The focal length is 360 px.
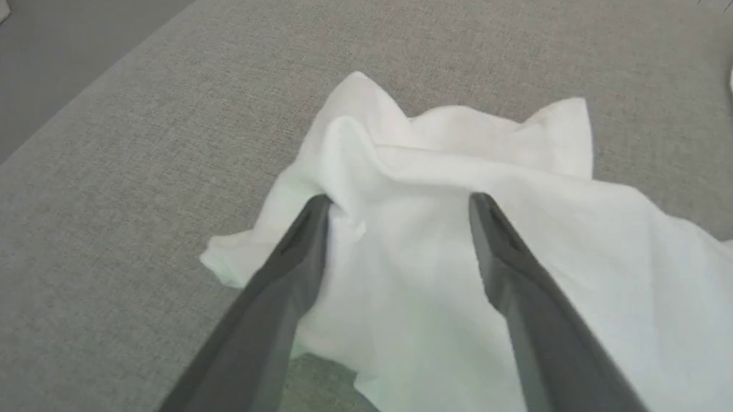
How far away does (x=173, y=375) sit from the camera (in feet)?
0.445

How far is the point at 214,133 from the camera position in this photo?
0.187 metres

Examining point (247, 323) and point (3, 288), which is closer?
point (247, 323)

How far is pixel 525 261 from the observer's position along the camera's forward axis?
8.2 centimetres

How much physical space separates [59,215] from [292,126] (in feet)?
0.385

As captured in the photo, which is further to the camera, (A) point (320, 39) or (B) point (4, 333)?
(A) point (320, 39)

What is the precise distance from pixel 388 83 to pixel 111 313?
0.167 metres

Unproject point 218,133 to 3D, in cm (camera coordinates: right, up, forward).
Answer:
(-7.7, 3.8, 18.7)

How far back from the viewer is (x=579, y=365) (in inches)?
2.40

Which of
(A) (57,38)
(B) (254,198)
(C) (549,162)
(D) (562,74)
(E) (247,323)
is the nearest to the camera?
(E) (247,323)

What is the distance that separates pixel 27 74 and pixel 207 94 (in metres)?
0.935

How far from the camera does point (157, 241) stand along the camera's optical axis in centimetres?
16.1

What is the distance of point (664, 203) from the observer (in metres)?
0.146

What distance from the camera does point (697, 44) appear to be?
0.198m

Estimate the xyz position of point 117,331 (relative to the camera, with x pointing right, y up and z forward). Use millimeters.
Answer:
(-97, -49, 144)

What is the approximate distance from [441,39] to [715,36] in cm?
18.2

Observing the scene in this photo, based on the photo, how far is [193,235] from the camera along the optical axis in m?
0.160

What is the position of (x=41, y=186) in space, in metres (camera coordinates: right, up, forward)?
(-0.164, 0.010, 0.181)

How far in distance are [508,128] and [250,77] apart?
0.147 metres

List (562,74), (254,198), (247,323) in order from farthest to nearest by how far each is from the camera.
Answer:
(562,74)
(254,198)
(247,323)

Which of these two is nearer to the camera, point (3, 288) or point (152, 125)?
point (3, 288)

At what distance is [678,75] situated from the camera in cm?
18.4

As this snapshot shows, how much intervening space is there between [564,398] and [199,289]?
0.443 feet
